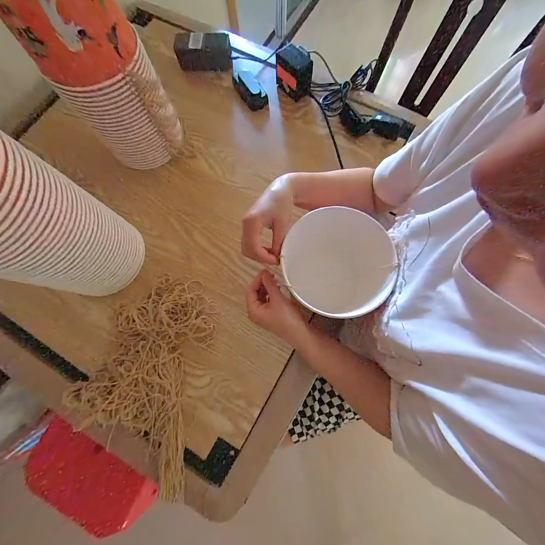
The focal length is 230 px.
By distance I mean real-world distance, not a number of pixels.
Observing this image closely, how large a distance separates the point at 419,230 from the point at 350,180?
0.168 metres

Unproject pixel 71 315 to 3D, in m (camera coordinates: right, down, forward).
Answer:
(-0.386, 0.083, 0.447)

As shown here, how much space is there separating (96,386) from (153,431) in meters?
0.122

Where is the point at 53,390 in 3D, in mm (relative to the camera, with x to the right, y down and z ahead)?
(-664, 356, 705)

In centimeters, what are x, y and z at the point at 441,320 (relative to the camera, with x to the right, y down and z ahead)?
(17.1, 4.9, 23.5)

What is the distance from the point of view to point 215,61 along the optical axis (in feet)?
1.886

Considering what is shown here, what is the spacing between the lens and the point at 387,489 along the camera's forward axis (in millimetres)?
516

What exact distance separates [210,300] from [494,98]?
46.2 centimetres

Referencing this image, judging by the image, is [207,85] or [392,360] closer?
[392,360]

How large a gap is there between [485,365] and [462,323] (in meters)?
0.038

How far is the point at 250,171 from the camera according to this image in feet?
1.756

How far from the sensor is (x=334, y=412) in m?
0.533

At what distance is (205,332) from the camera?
0.433m

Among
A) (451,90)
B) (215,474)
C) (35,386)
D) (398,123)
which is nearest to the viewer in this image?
(215,474)

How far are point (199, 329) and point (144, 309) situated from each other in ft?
0.350

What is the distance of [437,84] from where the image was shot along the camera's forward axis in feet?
2.840

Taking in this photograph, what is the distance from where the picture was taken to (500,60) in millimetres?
790

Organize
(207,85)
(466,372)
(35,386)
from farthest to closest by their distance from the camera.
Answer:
(35,386), (207,85), (466,372)

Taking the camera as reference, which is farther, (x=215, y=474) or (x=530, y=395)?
(x=215, y=474)

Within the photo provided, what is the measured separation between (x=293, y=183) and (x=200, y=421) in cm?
42.1

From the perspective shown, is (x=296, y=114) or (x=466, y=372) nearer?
(x=466, y=372)

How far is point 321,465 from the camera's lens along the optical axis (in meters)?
0.573

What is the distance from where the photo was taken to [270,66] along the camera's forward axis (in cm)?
59.8
